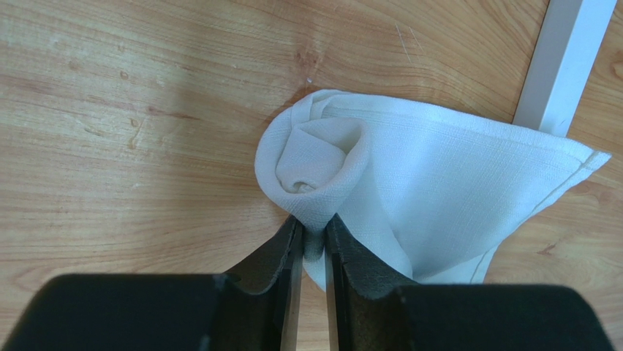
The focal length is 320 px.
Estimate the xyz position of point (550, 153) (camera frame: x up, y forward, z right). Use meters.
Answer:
(0.015, 0.192, 0.143)

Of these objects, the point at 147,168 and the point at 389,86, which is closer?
the point at 147,168

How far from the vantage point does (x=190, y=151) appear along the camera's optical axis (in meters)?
0.140

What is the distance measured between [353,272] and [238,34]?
0.108 m

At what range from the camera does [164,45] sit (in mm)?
123

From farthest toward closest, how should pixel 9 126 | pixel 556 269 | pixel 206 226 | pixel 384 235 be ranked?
pixel 556 269 → pixel 384 235 → pixel 206 226 → pixel 9 126

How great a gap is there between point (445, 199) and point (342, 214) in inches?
2.99

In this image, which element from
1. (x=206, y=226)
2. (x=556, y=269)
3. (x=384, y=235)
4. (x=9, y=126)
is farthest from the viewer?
(x=556, y=269)

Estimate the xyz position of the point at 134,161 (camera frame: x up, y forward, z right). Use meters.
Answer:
(0.007, 0.133, -0.077)

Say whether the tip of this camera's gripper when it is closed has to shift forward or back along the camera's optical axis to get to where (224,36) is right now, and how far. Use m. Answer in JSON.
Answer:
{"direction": "back", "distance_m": 0.020}

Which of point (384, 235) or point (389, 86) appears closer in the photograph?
point (389, 86)

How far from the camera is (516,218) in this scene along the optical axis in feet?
0.677

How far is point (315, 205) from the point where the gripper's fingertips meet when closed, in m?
0.021

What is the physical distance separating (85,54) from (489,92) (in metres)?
0.208

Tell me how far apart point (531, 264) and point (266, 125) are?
27.8 centimetres

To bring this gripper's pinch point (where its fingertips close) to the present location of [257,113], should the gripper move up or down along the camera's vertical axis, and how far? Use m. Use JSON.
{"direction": "up", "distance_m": 0.048}

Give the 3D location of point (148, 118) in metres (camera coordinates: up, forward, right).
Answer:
(0.025, 0.129, -0.070)

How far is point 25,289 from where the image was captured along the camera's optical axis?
13.4cm

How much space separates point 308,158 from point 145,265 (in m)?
0.094

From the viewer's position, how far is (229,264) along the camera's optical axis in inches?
6.61

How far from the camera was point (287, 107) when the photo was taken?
0.150 metres

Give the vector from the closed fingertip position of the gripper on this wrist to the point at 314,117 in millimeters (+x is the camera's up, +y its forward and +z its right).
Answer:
(48, 6, 0)

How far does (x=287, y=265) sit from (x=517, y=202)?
181 mm

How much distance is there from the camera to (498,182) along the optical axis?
0.648 feet

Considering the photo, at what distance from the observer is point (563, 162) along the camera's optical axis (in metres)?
0.194

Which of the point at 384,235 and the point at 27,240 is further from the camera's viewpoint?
the point at 384,235

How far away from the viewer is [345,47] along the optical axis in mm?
151
